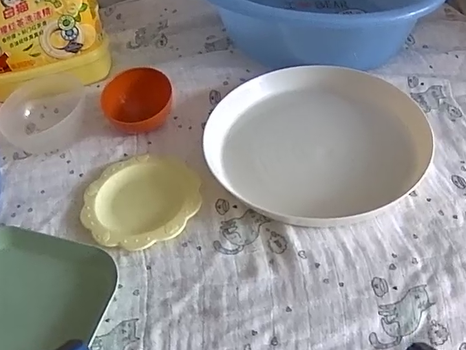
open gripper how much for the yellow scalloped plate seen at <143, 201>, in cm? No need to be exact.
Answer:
My estimate is 10 cm.
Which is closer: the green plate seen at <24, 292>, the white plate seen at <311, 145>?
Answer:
The green plate is the nearer one.
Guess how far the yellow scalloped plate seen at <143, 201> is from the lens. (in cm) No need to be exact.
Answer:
Depth: 38 cm.
